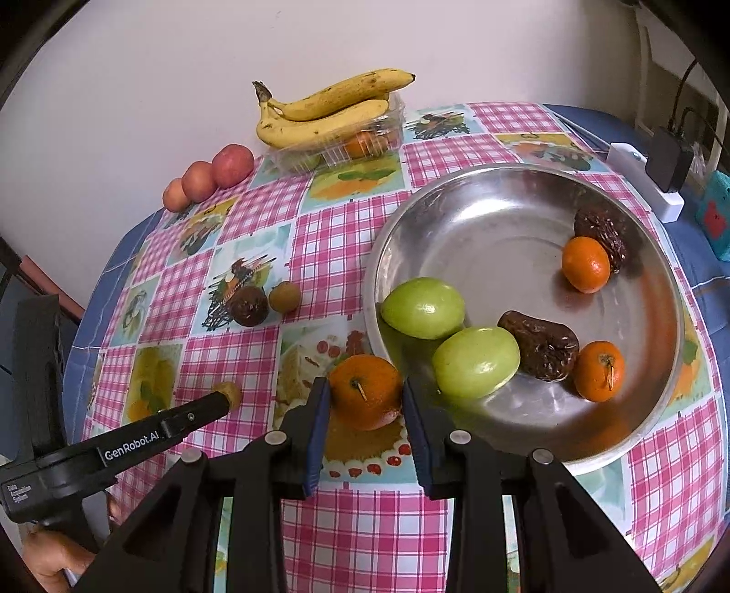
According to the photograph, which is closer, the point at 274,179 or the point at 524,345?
the point at 524,345

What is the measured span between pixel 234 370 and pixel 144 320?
22.5 centimetres

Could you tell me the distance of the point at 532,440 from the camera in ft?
0.413

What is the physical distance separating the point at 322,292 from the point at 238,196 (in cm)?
27.7

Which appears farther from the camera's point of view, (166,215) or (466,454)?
(166,215)

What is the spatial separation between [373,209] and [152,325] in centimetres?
31.7

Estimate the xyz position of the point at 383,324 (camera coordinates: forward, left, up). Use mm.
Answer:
(168, -12, -6)

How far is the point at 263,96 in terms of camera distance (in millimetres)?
281

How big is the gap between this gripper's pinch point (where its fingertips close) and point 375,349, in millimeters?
32

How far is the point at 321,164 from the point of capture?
1.077 ft

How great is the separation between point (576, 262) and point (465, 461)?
16.2cm

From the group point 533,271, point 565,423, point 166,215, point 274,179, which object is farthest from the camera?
point 166,215

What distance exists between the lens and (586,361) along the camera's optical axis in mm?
119

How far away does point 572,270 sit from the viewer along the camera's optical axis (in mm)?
152

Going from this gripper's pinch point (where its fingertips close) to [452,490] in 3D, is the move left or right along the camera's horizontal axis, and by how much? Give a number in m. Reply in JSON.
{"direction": "right", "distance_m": 0.023}

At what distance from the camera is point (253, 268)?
10.75 inches

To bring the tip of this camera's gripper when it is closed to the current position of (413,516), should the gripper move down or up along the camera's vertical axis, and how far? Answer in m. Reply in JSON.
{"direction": "down", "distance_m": 0.081}

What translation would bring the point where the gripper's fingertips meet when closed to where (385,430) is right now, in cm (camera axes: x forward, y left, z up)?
(3.4, -1.3, -3.6)

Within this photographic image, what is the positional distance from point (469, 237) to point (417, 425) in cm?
17.5

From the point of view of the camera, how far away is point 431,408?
3.63 inches

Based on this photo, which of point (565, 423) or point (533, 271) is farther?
point (533, 271)

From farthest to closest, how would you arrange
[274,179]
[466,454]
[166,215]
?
[166,215] → [274,179] → [466,454]

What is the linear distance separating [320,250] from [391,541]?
9.35 inches

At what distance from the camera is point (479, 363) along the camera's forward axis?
0.438 feet

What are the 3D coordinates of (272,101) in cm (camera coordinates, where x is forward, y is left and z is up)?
(28.8, 12.5, 29.2)

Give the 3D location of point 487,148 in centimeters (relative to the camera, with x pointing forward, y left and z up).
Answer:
(26.4, -14.5, 19.3)

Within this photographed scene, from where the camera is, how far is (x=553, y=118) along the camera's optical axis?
27.3cm
